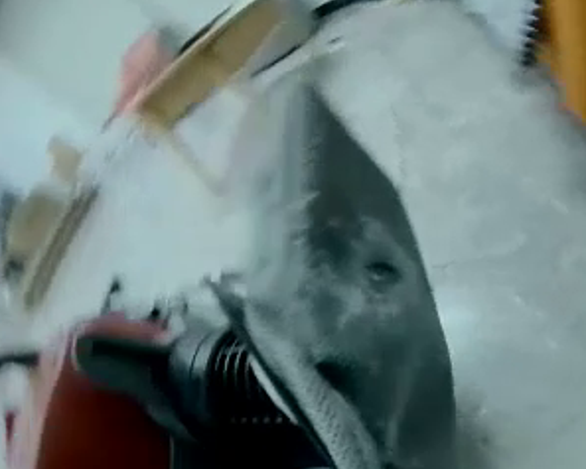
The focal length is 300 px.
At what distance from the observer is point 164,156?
7.861 ft

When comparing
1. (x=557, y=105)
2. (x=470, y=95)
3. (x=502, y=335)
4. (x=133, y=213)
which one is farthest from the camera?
(x=133, y=213)

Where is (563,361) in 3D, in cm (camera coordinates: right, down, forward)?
(38.1, 15.9, 28.6)

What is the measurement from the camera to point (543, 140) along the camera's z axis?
1.729 ft

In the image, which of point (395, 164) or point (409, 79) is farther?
point (409, 79)

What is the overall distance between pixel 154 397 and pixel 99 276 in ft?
6.820

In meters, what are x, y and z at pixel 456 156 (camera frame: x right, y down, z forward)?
(0.364, -0.199, 0.640)

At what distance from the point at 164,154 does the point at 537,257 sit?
8.453ft

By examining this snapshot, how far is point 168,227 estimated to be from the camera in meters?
1.430

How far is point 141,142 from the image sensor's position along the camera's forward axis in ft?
11.274

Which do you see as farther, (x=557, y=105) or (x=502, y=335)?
(x=557, y=105)

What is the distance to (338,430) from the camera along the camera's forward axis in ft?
0.266

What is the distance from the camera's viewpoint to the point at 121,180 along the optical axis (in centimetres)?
323.8

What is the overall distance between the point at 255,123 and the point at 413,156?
99.6 cm

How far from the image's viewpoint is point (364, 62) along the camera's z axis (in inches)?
50.33

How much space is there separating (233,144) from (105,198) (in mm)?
2593

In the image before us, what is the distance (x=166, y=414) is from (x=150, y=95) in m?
0.987

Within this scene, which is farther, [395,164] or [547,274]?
[395,164]

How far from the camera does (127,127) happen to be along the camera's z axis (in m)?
3.350

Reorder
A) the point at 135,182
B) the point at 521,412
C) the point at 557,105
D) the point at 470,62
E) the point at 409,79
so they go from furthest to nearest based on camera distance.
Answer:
the point at 135,182, the point at 409,79, the point at 470,62, the point at 557,105, the point at 521,412

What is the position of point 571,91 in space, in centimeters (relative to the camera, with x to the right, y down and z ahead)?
(37.0, -23.8, 31.6)

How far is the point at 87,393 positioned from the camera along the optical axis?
112mm

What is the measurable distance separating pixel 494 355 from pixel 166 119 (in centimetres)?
115.4
